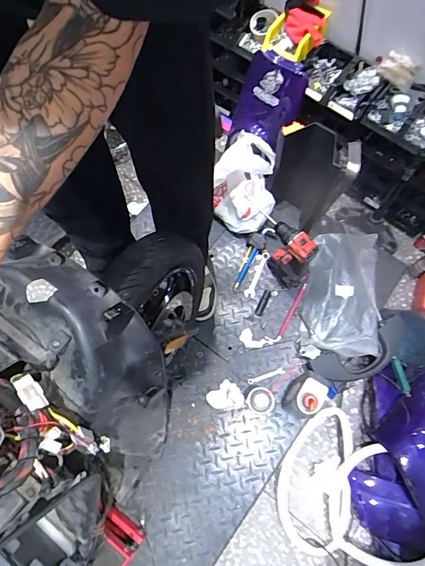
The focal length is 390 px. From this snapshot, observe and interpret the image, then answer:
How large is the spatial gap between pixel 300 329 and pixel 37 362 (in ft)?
2.958

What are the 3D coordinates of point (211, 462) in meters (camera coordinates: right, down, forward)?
(-0.004, 0.487, 1.065)

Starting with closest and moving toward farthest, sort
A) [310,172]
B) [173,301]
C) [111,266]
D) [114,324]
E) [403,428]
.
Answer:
[114,324] → [111,266] → [173,301] → [310,172] → [403,428]

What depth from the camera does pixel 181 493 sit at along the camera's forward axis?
1034 millimetres

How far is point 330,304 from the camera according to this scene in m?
1.223

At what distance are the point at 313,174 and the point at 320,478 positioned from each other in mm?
973

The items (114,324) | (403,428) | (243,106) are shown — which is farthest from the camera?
(403,428)

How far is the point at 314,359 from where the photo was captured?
1216 mm

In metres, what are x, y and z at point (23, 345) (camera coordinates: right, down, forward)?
(-0.232, 0.077, 0.482)

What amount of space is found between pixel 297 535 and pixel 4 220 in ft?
4.311

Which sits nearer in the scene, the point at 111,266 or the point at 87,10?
the point at 87,10

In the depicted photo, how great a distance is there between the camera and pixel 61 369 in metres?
0.498

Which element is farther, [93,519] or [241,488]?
[241,488]

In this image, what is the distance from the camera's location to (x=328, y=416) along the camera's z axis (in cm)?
135.8

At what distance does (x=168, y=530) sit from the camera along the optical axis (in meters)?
1.001

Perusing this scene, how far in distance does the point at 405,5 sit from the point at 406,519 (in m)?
1.425

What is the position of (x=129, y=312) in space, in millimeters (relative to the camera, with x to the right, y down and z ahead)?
(-111, 40, 524)

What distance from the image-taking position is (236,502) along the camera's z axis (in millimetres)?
1040

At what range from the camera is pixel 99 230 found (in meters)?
0.964

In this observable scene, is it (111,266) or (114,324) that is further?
(111,266)

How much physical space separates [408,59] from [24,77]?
0.929 meters

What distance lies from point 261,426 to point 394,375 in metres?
0.510

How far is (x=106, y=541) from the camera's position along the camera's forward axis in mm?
834
